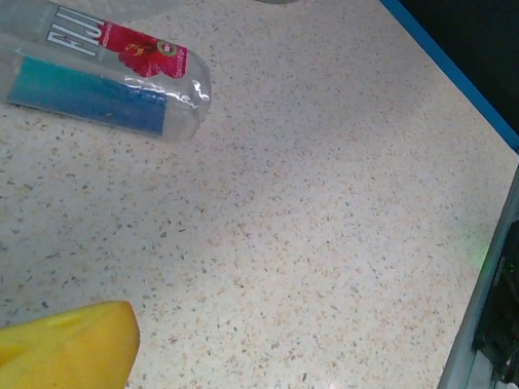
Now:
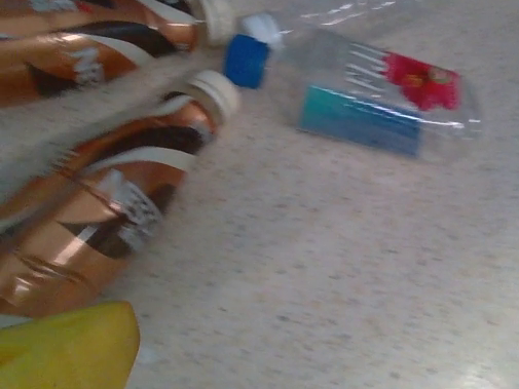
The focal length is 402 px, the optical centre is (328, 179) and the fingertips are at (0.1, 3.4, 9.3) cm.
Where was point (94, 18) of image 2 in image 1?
out of view
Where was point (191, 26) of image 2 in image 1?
out of view
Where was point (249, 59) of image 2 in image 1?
out of view
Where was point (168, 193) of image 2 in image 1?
out of view
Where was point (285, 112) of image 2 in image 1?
out of view
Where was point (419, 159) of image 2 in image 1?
[163, 137]
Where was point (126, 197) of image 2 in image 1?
out of view
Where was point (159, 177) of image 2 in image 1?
out of view
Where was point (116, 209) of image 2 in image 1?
out of view
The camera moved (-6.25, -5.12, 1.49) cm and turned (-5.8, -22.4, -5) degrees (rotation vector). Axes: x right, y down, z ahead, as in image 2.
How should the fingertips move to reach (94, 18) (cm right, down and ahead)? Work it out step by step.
Match in image 1: out of view, so can't triangulate
Depth ≈ 20.6 cm
Right of the camera ≈ -12.2 cm
Down from the camera ≈ -8.3 cm
From the fingertips = (right, down, depth) - fingertips = (-12.2, -8.3, 20.6) - (0.1, 3.4, 9.3) = (-12.3, -11.7, 11.3) cm
Would the fingertips close on that exact spot? no
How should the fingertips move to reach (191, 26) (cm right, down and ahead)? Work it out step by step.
Match in image 1: out of view, so can't triangulate
Depth ≈ 24.2 cm
Right of the camera = (x - centre x) · depth / focal length = (191 - 328) · 24.2 / 402 = -8.2 cm
Down from the camera = (y - centre y) · depth / focal length = (26 - 179) · 24.2 / 402 = -9.2 cm
From the fingertips = (right, down, depth) - fingertips = (-8.2, -9.2, 24.2) - (0.1, 3.4, 9.3) = (-8.3, -12.6, 14.9) cm
Would the fingertips close on that exact spot? no
